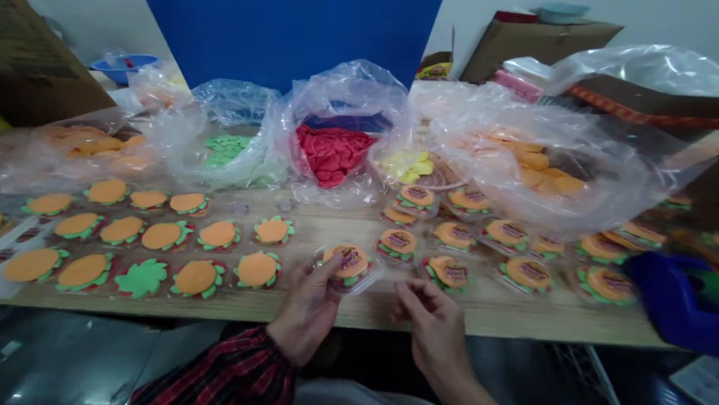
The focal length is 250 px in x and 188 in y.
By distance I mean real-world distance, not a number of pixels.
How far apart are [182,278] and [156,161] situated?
1.168 feet

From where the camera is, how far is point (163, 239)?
1.244ft

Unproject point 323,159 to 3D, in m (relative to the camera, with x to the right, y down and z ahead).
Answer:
(-0.080, -0.125, 0.519)

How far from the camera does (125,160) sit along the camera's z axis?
18.60 inches

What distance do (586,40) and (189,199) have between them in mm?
2179

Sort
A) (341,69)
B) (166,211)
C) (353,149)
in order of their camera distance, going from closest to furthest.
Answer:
(341,69)
(166,211)
(353,149)

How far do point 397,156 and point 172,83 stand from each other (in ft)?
2.743

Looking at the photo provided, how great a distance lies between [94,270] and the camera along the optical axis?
0.333 metres

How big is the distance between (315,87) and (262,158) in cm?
20.2

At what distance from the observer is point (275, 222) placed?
43.9 cm

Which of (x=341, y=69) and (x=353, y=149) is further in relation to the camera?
(x=353, y=149)

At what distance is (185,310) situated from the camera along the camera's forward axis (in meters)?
0.352

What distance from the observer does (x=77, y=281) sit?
0.320 m

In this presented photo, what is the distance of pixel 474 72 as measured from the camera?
5.166 ft

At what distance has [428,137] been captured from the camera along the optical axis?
22.50 inches

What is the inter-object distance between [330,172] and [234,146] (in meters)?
0.289

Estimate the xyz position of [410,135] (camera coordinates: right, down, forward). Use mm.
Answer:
(98, -177, 484)

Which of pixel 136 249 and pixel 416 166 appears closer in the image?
pixel 136 249

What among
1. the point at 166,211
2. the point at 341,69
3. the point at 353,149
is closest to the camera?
the point at 341,69

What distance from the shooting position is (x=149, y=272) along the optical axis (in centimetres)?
34.9

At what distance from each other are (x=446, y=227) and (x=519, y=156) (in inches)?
13.64

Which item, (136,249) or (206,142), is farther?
(206,142)

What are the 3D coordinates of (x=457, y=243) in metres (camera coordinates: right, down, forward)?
(0.163, 0.087, 0.474)
